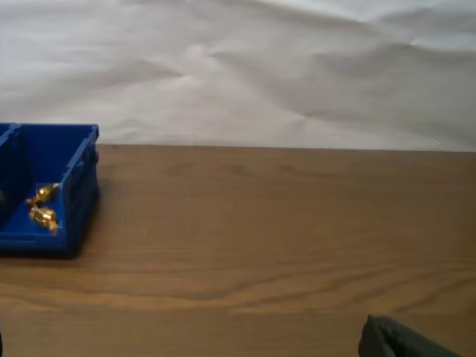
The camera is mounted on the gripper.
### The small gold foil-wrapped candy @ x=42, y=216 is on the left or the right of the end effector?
left

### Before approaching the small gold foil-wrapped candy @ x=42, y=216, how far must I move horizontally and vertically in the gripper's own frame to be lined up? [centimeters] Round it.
left: 16 / down: 14

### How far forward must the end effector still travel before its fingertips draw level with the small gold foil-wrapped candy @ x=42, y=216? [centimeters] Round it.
28

